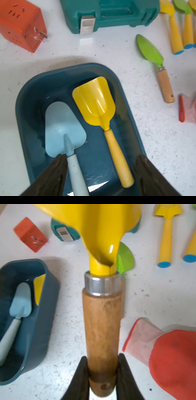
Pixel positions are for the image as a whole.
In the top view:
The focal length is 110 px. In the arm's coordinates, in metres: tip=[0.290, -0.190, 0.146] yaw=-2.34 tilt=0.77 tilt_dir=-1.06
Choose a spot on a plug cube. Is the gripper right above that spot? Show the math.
Plug cube: pixel (13, 23)
Where the gripper would land: (84, 142)
Error right in the image: about -0.128 m
Error up in the image: about 0.178 m
Image right, in the arm's axes = (cos(yaw), sin(yaw)) = (cos(-2.34), sin(-2.34)) = (-0.696, -0.718)
Image up, in the arm's axes = (-sin(yaw), cos(yaw)) = (0.718, -0.696)
Move = error right * image right + error up * image up = -0.128 * (-0.696, -0.718) + 0.178 * (0.718, -0.696) = (0.217, -0.032) m
New position = tip + move = (0.290, -0.190) + (0.217, -0.032) = (0.507, -0.222) m
Length of the move = sqrt(0.217^2 + (-0.032)^2) = 0.219 m
Lined up (within 0.02 m)? 0.219 >= 0.02, so no
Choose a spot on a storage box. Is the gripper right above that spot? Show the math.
Storage box: pixel (26, 110)
Where the gripper would land: (84, 142)
Error right in the image: about -0.096 m
Error up in the image: about 0.050 m
Image right, in the arm's axes = (cos(yaw), sin(yaw)) = (cos(-2.34), sin(-2.34)) = (-0.696, -0.718)
Image up, in the arm's axes = (-sin(yaw), cos(yaw)) = (0.718, -0.696)
Move = error right * image right + error up * image up = -0.096 * (-0.696, -0.718) + 0.050 * (0.718, -0.696) = (0.103, 0.034) m
New position = tip + move = (0.290, -0.190) + (0.103, 0.034) = (0.393, -0.156) m
Length of the move = sqrt(0.103^2 + 0.034^2) = 0.108 m
Lined up (within 0.02 m)? 0.108 >= 0.02, so no
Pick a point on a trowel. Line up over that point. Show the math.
Trowel: pixel (63, 129)
Where the gripper would land: (84, 142)
Error right in the image: about -0.039 m
Error up in the image: about 0.023 m
Image right, in the arm's axes = (cos(yaw), sin(yaw)) = (cos(-2.34), sin(-2.34)) = (-0.696, -0.718)
Image up, in the arm's axes = (-sin(yaw), cos(yaw)) = (0.718, -0.696)
Move = error right * image right + error up * image up = -0.039 * (-0.696, -0.718) + 0.023 * (0.718, -0.696) = (0.044, 0.012) m
New position = tip + move = (0.290, -0.190) + (0.044, 0.012) = (0.334, -0.178) m
Length of the move = sqrt(0.044^2 + 0.012^2) = 0.046 m
Lined up to begin with (within 0.02 m)? 0.046 >= 0.02, so no
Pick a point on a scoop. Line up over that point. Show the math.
Scoop: pixel (94, 101)
Where the gripper would land: (84, 142)
Error right in the image: about 0.014 m
Error up in the image: about 0.072 m
Image right, in the arm's axes = (cos(yaw), sin(yaw)) = (cos(-2.34), sin(-2.34)) = (-0.696, -0.718)
Image up, in the arm's axes = (-sin(yaw), cos(yaw)) = (0.718, -0.696)
Move = error right * image right + error up * image up = 0.014 * (-0.696, -0.718) + 0.072 * (0.718, -0.696) = (0.042, -0.060) m
New position = tip + move = (0.290, -0.190) + (0.042, -0.060) = (0.332, -0.250) m
Length of the move = sqrt(0.042^2 + (-0.060)^2) = 0.073 m
Lined up to begin with (within 0.02 m)? 0.073 >= 0.02, so no
